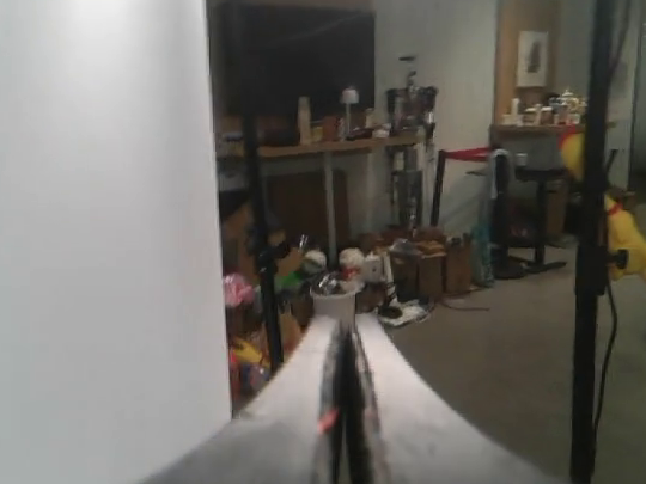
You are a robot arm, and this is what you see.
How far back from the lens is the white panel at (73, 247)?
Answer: 0.62 metres.
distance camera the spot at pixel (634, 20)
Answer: 4.57 metres.
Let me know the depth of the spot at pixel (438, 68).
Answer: 4.18 metres.
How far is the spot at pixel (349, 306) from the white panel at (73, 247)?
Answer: 2.79 metres.
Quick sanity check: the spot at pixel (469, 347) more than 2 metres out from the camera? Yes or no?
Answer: Yes.
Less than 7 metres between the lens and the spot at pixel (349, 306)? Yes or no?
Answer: Yes.
